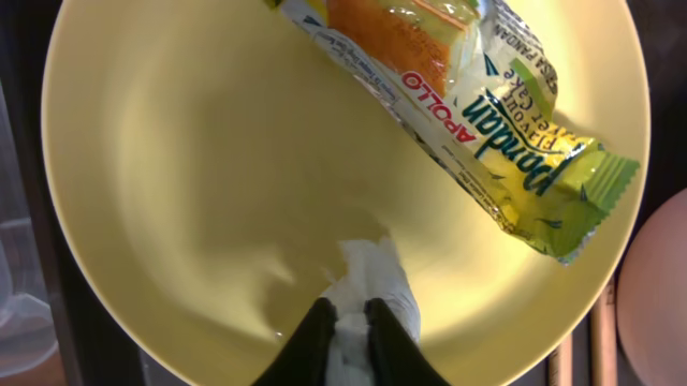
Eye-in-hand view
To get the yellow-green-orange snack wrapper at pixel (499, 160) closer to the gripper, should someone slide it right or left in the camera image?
left
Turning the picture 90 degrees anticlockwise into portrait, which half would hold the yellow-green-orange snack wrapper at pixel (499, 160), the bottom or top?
top
